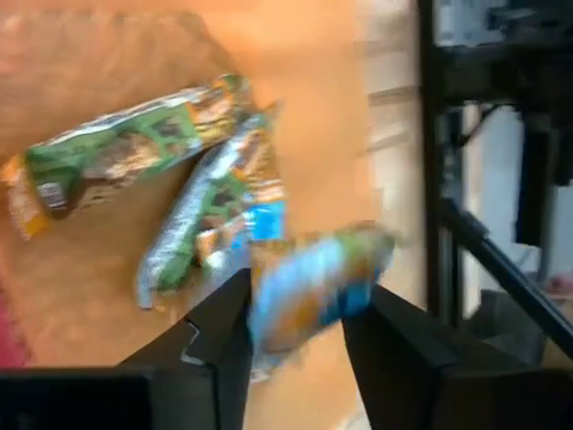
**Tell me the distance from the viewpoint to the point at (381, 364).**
From the lens, the point at (381, 364) is about 7.8 cm away.

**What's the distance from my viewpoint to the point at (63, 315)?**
Relative to the camera, the point at (63, 315) sits at a depth of 17.6 cm.

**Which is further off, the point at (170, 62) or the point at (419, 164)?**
Of the point at (170, 62) and the point at (419, 164), the one farther from the camera is the point at (419, 164).

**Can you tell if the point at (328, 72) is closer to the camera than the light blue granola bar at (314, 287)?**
no

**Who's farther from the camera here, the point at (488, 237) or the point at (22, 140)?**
Of the point at (488, 237) and the point at (22, 140), the one with the larger depth is the point at (488, 237).

